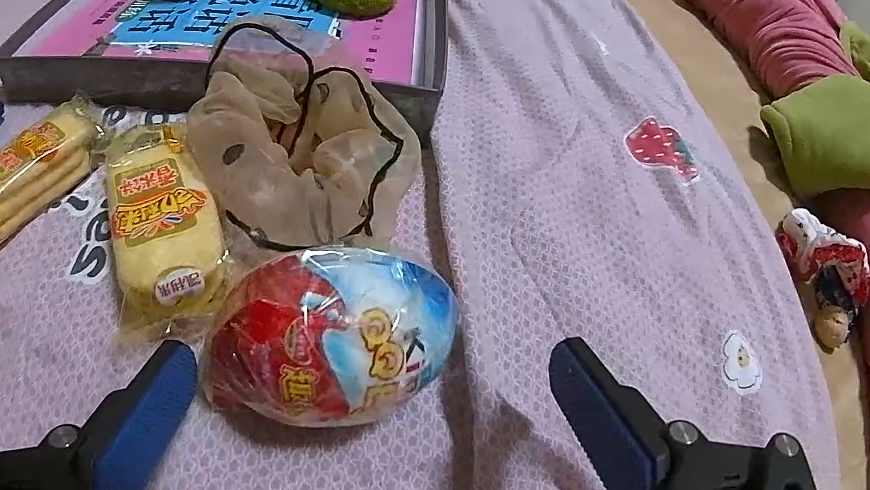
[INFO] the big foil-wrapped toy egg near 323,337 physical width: 61 millimetres.
